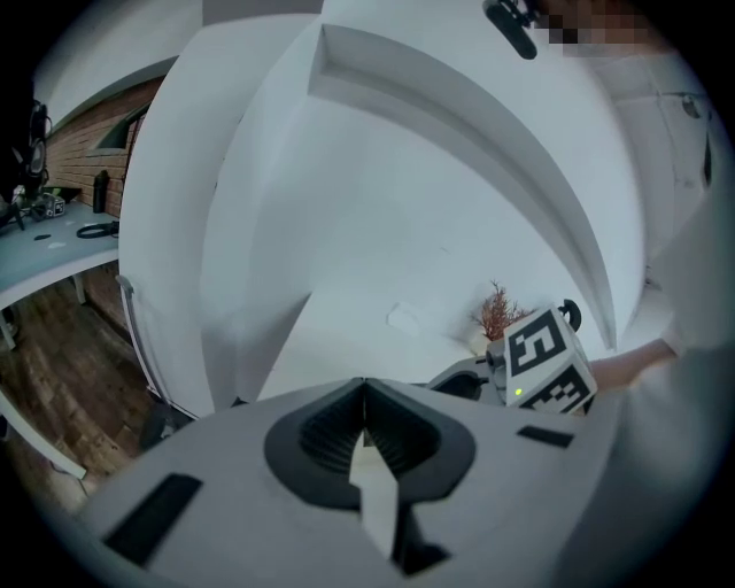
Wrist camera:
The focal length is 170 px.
So which is further, the spot at pixel (268, 249) or the spot at pixel (427, 395)?
Answer: The spot at pixel (268, 249).
Can you tell if the spot at pixel (207, 323) is closer to the camera than the spot at pixel (275, 232)?
Answer: Yes.
How far apart, point to point, are the spot at pixel (427, 395) and the spot at pixel (268, 249) (inches)?
Answer: 21.3 inches.
